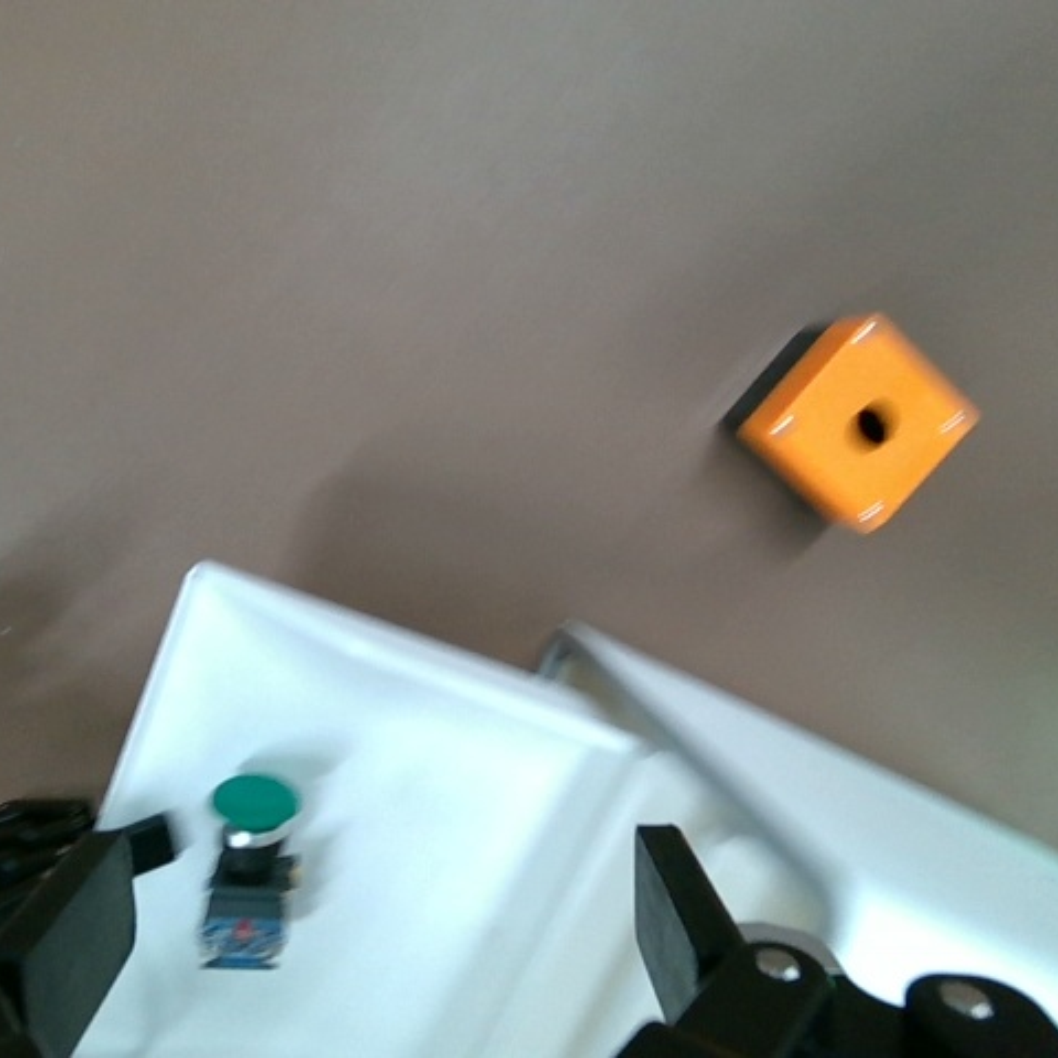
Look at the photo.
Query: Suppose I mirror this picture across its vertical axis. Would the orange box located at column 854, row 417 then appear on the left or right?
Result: Left.
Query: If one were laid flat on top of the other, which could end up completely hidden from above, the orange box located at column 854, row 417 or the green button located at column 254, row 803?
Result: The green button.
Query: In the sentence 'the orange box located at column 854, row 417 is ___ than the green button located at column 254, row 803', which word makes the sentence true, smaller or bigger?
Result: Bigger.
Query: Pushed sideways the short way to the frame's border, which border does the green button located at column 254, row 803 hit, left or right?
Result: Left.
